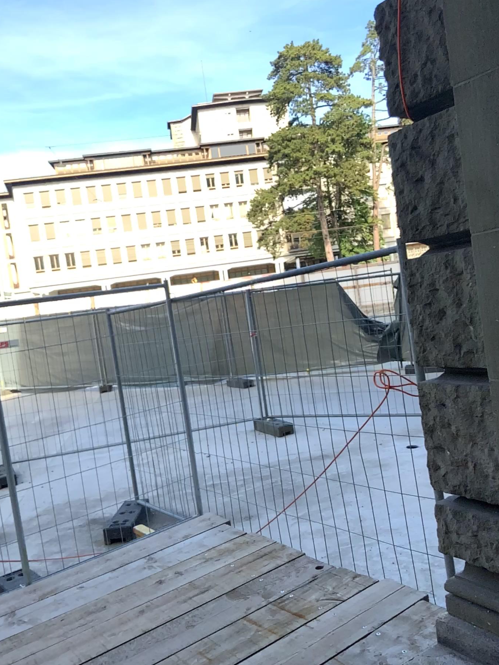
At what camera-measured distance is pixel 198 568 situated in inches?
137

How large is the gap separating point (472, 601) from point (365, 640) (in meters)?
0.52

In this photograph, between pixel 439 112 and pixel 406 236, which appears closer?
pixel 439 112

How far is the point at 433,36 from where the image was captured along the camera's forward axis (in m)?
2.05

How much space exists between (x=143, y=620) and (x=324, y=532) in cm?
180

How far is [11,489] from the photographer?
12.3 ft

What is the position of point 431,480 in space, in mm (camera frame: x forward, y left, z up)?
(2380, -733, -598)

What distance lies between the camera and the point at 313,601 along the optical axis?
9.62 feet

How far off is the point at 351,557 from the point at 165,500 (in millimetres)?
1735

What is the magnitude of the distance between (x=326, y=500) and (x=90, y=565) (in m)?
2.01

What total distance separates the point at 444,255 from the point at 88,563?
9.74ft

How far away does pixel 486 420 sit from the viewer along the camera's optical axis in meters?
2.13

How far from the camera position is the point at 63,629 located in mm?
3018

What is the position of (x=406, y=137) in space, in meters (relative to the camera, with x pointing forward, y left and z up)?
(2.24, -0.60, 0.75)

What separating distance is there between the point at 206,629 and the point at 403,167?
2.27 meters

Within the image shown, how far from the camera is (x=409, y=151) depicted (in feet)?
7.32

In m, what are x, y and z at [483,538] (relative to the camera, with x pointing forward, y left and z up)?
(2.24, -0.89, -0.78)

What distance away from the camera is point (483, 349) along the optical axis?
79.1 inches

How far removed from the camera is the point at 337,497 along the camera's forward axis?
16.1 ft
